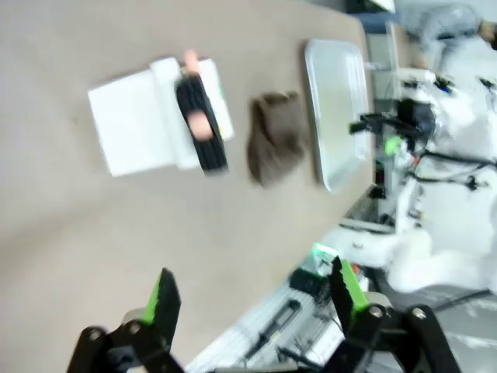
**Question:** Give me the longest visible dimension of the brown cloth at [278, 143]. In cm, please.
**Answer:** The longest measurement of the brown cloth at [278, 143] is around 15.9 centimetres.

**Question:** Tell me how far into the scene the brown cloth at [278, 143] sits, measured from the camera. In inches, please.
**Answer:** The range from the camera to the brown cloth at [278, 143] is 18.7 inches.

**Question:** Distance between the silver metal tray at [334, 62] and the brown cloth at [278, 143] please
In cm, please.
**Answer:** The silver metal tray at [334, 62] and the brown cloth at [278, 143] sit about 37.1 centimetres from each other.

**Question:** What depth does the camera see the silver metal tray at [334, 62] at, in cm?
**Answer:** Relative to the camera, the silver metal tray at [334, 62] sits at a depth of 66.5 centimetres.

